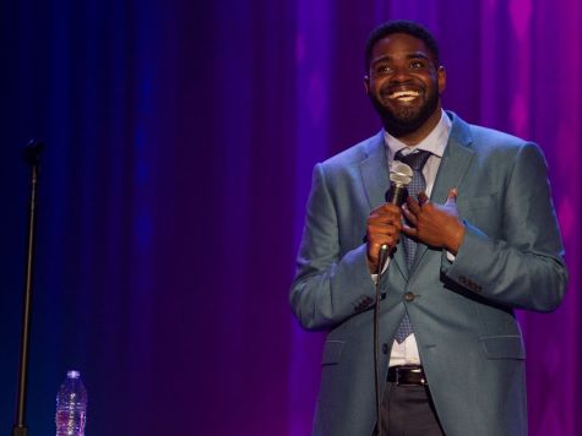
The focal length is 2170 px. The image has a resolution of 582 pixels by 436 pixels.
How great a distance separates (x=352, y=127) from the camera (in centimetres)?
899

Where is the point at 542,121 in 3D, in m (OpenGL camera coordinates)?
(0.96, 0.37, -8.26)

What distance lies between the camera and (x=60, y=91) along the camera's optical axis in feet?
32.8

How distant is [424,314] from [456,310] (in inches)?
3.1

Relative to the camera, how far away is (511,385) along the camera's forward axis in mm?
4735

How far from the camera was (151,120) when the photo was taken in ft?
31.9

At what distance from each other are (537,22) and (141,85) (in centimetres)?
214

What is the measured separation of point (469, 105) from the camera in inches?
338

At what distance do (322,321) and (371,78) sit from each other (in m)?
0.68

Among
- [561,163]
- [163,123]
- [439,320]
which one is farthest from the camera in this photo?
[163,123]

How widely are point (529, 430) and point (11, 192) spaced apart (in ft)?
10.0

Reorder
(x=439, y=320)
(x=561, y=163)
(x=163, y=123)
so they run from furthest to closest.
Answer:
(x=163, y=123), (x=561, y=163), (x=439, y=320)

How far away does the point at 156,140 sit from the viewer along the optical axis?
31.7 feet

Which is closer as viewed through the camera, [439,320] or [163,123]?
[439,320]

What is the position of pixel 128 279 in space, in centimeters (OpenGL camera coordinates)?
(-72, -28, -966)

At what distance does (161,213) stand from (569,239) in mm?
2204

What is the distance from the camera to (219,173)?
945cm

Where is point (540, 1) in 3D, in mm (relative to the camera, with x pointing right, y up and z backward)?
(969, 839, -8399)

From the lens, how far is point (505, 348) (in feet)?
15.6

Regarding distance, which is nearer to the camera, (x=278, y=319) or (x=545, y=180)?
(x=545, y=180)

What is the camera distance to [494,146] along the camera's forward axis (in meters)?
5.07

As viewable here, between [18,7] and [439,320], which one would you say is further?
[18,7]

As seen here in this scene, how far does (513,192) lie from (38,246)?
535cm
